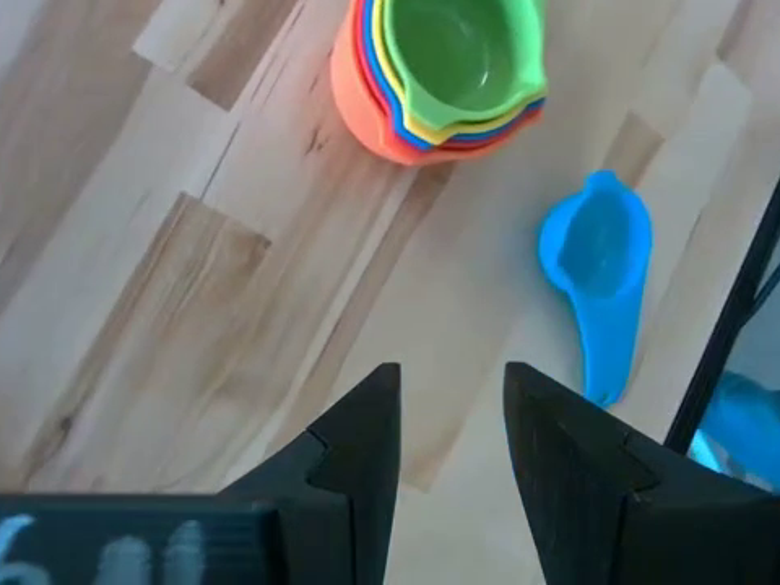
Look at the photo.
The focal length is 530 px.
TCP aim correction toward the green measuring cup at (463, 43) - right: 1.2 cm, up: 8.1 cm
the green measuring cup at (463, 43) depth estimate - 22.3 cm
